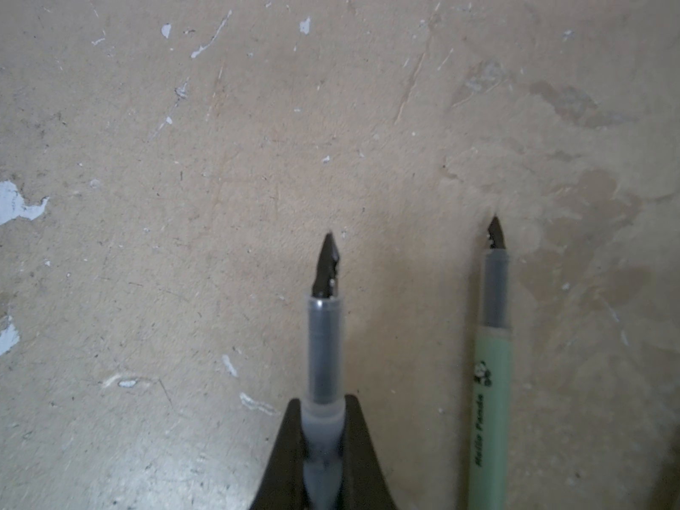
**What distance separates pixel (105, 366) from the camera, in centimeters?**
11.3 centimeters

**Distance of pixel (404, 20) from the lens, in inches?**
5.5 inches

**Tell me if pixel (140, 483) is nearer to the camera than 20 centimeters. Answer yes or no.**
yes

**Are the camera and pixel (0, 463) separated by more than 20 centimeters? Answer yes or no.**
no

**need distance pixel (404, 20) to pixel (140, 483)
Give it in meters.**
0.221 meters

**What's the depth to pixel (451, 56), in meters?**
0.137 meters

